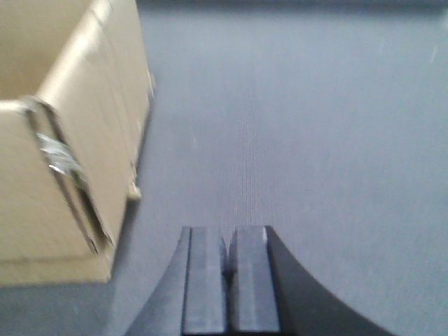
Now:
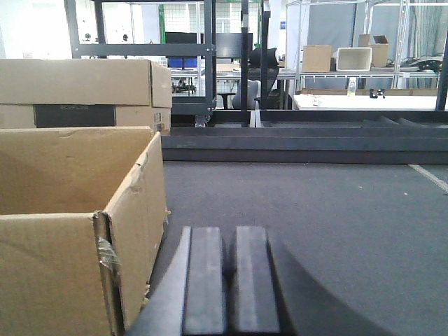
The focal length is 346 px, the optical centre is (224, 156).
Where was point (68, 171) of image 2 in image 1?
[13, 26]
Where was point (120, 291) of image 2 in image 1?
[90, 196]
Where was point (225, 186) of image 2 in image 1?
[218, 42]
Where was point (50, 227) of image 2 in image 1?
out of view
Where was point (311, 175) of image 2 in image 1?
[322, 26]
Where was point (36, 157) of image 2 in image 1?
out of view
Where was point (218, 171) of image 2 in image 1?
[210, 22]
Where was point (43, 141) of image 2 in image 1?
out of view
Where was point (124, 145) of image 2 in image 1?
out of view
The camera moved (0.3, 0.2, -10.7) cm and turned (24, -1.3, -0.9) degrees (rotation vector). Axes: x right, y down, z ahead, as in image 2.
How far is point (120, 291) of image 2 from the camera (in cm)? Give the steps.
Match in image 1: (90, 196)
Lens distortion: small
With the camera's turn undone = (90, 196) rotated by (-24, 1.3, 0.9) degrees = (78, 357)
Disparity in y = 357 - 291 = 66 px
Pixels from centre = 357 - 156 = 201 px
Depth = (focal length × move down - pixels from centre × move ahead) / disparity = (346 × 0.2 - 201 × (-10.7)) / 66 = (69.2 - (-2150.7)) / 66 = 2219.9 / 66 = 33.6 cm
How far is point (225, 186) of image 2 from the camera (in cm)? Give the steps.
Match in image 1: (218, 42)
Lens distortion: small
With the camera's turn undone = (218, 42) rotated by (-24, 1.3, 0.9) degrees = (227, 191)
Disparity in y = 191 - 186 = 5 px, too small to triangulate
Estimated depth ≈ 85.7 cm
